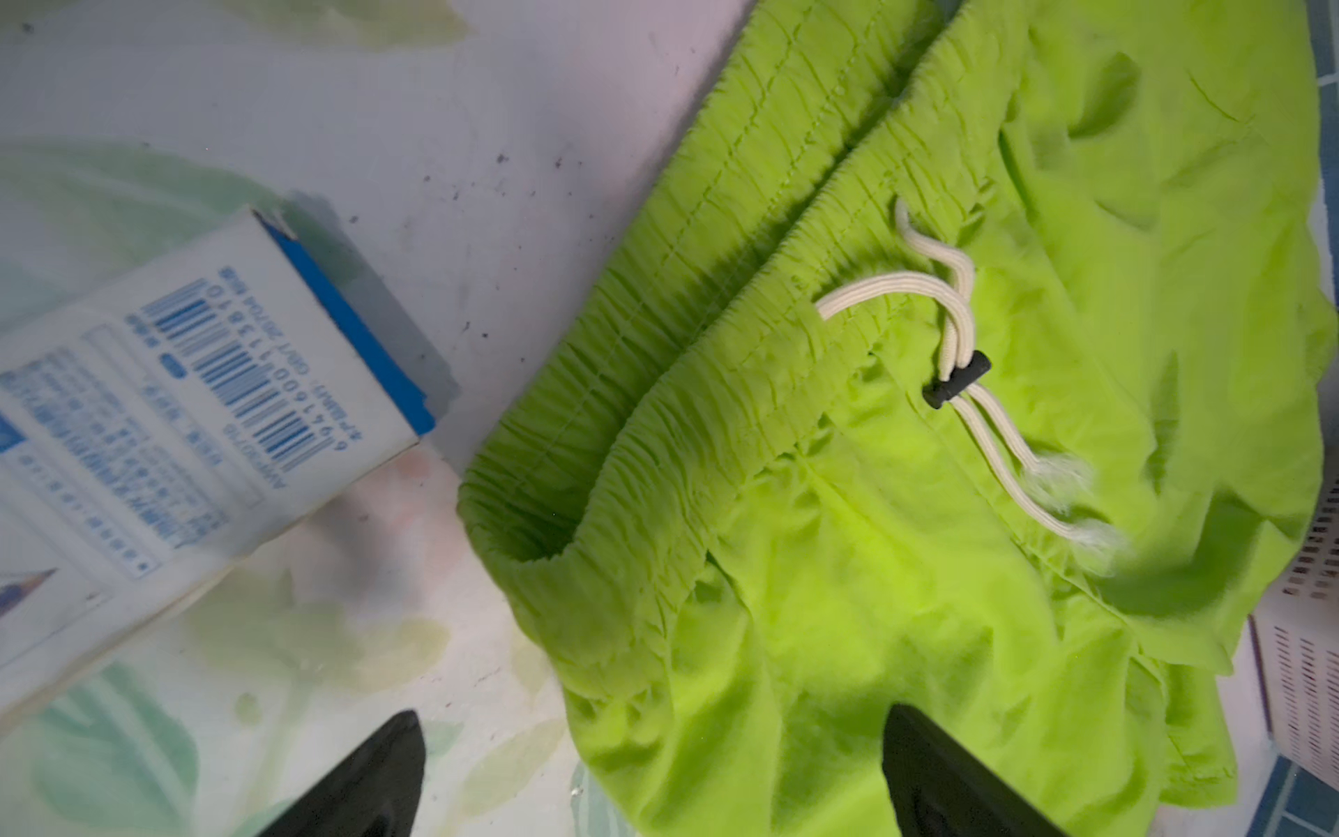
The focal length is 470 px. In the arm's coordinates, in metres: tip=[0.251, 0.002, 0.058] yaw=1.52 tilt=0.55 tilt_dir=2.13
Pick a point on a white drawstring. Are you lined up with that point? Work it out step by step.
White drawstring: at (942, 289)
Going straight down, the gripper lands at: (620, 683)
Error right in the picture ≈ 0.115 m
Error up in the picture ≈ 0.089 m
Picture right, in the arm's axes = (cos(yaw), sin(yaw)) = (cos(1.52), sin(1.52)) = (0.051, 0.999)
Picture up, in the arm's axes = (-sin(yaw), cos(yaw)) = (-0.999, 0.051)
Move = error right × picture right + error up × picture up = 0.115 × (0.051, 0.999) + 0.089 × (-0.999, 0.051) = (-0.083, 0.119) m
Target = tip + move = (0.251, 0.002) + (-0.083, 0.119) = (0.168, 0.121) m
Length of the move = √((-0.083)² + 0.119²) = 0.145 m
Lined up (within 0.02 m)? 0.145 ≥ 0.02, so no
